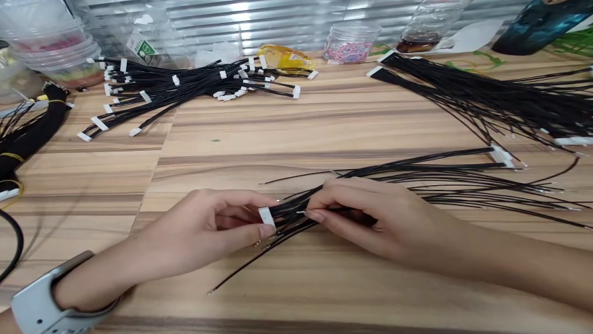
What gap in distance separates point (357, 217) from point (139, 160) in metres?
0.253

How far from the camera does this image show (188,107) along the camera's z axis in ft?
0.982

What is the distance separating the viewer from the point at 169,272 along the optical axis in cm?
12.9

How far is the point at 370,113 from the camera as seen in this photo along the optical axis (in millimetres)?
320

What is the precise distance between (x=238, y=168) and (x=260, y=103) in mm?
156

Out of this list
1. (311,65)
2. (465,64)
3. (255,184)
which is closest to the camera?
(255,184)

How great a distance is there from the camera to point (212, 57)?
36.5 centimetres

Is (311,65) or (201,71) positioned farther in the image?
(311,65)

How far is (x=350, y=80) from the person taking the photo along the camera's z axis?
374mm

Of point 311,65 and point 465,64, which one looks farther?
point 465,64

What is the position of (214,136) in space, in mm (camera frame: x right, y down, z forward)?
(-110, -54, 266)

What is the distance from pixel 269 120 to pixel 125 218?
0.766 ft

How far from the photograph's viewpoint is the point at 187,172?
0.751 ft

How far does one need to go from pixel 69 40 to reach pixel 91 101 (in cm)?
13.9

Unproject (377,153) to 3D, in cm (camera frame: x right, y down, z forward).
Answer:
(8.9, -2.3, 27.7)

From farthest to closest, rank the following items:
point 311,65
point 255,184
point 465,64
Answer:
point 465,64
point 311,65
point 255,184

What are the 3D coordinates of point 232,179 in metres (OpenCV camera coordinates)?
(-0.071, 0.019, 0.230)

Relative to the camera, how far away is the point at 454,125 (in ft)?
1.049

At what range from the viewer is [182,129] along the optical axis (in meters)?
0.270

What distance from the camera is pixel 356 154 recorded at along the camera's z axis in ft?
0.893

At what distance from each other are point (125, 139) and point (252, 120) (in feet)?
0.620

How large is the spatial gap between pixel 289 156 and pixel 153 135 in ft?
0.645

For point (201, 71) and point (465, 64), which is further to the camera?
point (465, 64)
